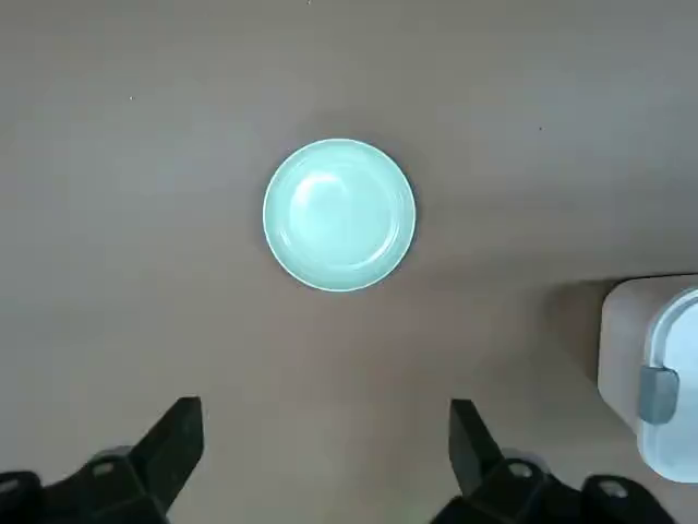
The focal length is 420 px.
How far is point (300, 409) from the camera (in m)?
0.635
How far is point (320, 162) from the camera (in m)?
0.551
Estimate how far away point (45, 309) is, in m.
0.606
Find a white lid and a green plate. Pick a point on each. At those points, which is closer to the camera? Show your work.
White lid: pixel (668, 447), depth ≈ 48.1 cm
Green plate: pixel (340, 215), depth ≈ 56.7 cm
Depths: 48.1 < 56.7
Closer to the camera: white lid
